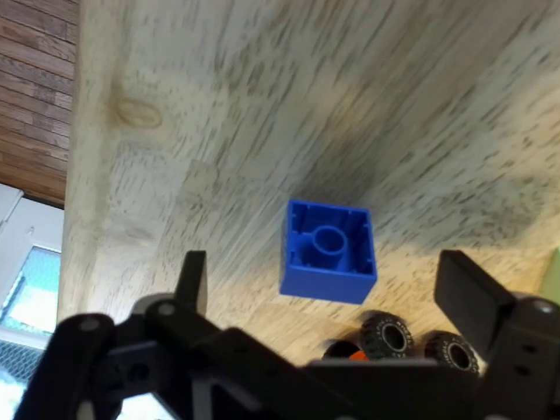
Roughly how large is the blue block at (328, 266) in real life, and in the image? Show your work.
Real span ≈ 3.5 cm
Endpoints: (324, 300), (337, 206)
Span in the image = √((337 − 324)² + (300 − 206)²) = 95 px
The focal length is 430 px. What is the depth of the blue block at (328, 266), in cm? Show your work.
Distance from the camera = focal length × real span / span in the image = 430 × 3.5 / 95 = 15.8 cm
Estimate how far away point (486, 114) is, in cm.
12.7
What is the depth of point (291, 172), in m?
0.154
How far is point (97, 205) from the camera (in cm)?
18.2
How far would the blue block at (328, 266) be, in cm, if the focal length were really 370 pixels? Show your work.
Distance from the camera = focal length × real span / span in the image = 370 × 3.5 / 95 = 13.6 cm
